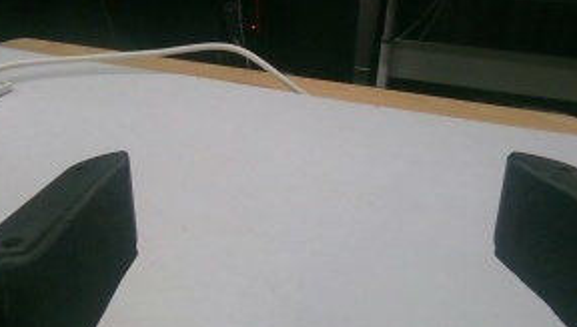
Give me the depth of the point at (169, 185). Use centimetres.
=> Its depth is about 29.6 cm.
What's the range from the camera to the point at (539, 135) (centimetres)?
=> 38.0 cm from the camera.
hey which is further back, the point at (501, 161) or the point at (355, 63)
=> It would be the point at (355, 63).
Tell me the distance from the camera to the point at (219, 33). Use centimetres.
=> Maybe 173.3 cm.
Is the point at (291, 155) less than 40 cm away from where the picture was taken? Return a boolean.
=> true
